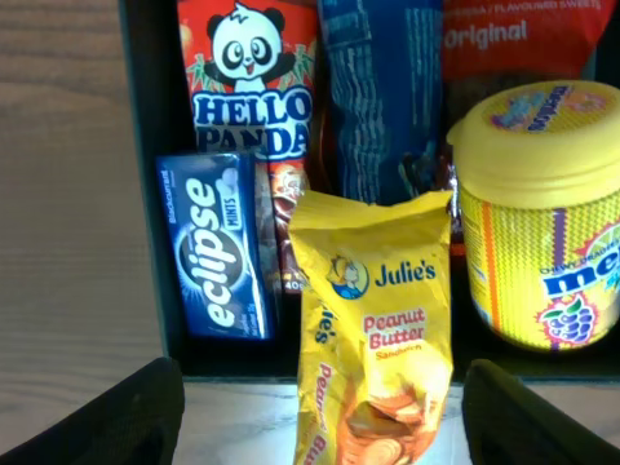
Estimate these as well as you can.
**Of the spot at (x=65, y=158) and the spot at (x=134, y=88), which sits deeper in the scene?**
The spot at (x=65, y=158).

**Not the pixel distance, the real one: how far is the spot at (x=63, y=306) from the spot at (x=416, y=171)? Measure in mm.**
Roughly 227 mm.

**Please determine how far apart the spot at (x=528, y=181) and the spot at (x=497, y=212) are. Measure in mm.**
Roughly 15 mm.

